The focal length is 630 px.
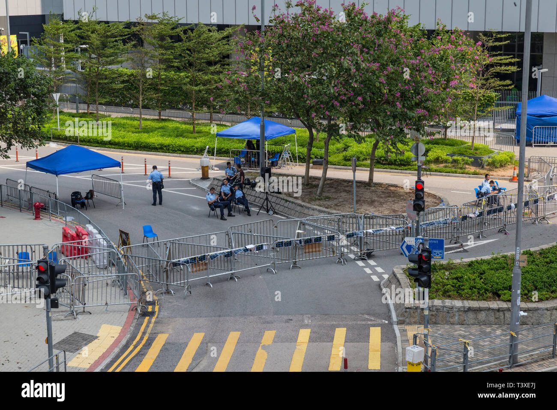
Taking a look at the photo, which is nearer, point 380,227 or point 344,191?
point 380,227

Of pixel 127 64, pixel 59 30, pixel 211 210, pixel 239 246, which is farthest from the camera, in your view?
pixel 127 64

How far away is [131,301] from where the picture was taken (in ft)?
56.3

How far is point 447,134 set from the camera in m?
44.2

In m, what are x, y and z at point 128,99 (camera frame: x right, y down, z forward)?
(-12.70, -8.92, 53.34)

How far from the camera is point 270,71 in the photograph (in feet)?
88.7

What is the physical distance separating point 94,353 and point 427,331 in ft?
24.0

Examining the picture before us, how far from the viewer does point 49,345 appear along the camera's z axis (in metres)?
12.4

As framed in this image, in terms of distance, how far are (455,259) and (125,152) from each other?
27497mm

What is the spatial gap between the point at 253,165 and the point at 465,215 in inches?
574

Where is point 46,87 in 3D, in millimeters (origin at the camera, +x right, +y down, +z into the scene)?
(-10291, -5198, 27891)

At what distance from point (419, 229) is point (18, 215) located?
17808mm

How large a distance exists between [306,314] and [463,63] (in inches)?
865

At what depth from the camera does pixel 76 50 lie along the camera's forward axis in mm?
52406

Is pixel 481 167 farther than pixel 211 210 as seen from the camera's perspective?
Yes

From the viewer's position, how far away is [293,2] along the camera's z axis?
47.0 m

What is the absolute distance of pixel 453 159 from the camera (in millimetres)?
36438

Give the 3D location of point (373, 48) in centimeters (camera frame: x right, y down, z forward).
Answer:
(380, -625, 2517)

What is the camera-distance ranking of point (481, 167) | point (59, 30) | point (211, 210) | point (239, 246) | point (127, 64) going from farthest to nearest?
point (127, 64), point (59, 30), point (481, 167), point (211, 210), point (239, 246)

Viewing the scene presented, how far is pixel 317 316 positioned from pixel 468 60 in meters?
22.0

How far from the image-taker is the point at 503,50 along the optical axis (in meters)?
55.0

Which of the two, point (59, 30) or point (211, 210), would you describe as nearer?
point (211, 210)

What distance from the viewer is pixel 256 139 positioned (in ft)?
101
